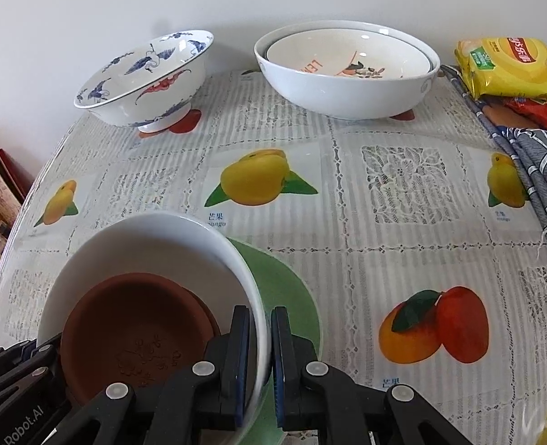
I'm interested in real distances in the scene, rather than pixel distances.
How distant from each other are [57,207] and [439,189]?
404 mm

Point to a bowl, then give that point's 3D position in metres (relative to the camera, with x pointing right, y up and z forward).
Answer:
(146, 239), at (-0.062, -0.007, 0.126)

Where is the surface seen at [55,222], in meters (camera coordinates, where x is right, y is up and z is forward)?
(-0.247, 0.005, 0.247)

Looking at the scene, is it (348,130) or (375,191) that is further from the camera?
(348,130)

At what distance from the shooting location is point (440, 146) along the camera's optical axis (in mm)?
231

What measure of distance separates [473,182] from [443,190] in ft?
0.13

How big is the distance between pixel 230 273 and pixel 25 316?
0.25m

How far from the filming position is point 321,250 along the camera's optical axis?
19.0cm

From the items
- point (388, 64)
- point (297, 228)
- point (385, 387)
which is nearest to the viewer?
point (385, 387)

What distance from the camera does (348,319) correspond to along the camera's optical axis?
0.16 metres

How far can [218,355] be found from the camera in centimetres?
8.4

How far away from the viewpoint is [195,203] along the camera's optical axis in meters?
0.23

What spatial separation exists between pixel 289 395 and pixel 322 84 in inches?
8.39

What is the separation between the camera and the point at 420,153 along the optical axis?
8.88 inches

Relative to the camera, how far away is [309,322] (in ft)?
0.44

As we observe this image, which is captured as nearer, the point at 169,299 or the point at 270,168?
the point at 169,299

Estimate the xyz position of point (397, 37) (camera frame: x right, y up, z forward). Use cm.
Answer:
(15.7, 23.4, 26.6)

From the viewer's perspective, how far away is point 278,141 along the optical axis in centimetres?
25.6
